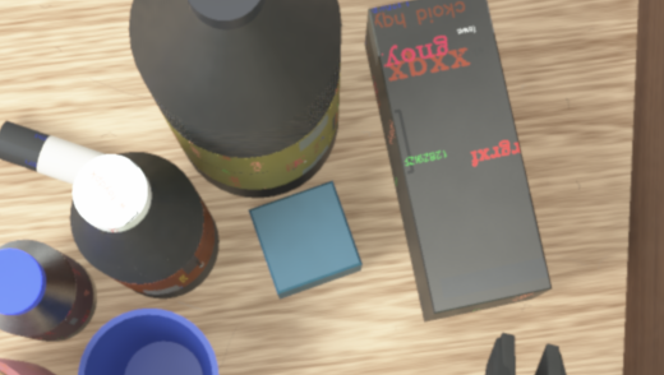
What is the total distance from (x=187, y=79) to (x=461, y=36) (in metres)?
0.213

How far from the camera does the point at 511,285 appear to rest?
845 millimetres

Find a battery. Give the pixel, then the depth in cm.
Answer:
(41, 152), 92.3 cm

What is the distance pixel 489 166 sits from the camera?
2.798 ft

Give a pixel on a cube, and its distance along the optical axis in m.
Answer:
(305, 240), 0.892 m

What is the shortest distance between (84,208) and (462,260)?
217 millimetres

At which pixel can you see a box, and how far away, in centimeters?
(455,154), 85.3 centimeters

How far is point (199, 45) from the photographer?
2.197 ft

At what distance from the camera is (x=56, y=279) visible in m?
0.831

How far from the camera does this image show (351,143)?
94.5 centimetres

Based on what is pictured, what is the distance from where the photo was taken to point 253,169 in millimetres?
823

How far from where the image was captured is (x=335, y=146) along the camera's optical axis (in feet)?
3.099

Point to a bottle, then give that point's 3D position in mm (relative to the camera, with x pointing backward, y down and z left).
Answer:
(241,56), at (-671, -51, 35)

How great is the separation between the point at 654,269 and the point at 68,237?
31.4cm

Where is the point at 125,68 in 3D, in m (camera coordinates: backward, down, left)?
(-0.950, -0.065, 0.113)

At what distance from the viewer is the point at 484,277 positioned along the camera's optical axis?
0.846 meters

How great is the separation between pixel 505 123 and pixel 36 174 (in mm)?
262

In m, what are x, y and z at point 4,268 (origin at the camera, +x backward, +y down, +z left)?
(-0.805, 0.037, 0.151)
